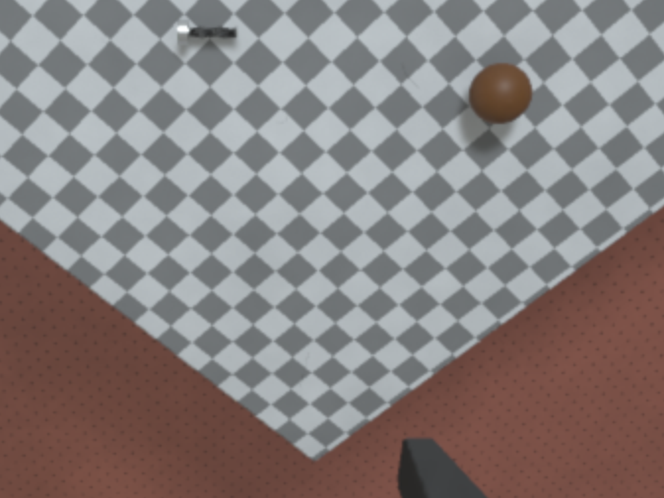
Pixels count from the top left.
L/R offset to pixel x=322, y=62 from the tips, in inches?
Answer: 2.5 right
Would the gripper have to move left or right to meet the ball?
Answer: right
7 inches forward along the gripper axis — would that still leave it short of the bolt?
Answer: Yes.
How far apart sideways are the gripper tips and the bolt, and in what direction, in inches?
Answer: 0.2 right
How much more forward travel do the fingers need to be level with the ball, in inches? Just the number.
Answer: 10.8
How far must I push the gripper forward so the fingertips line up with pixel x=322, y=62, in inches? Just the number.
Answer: 11.9
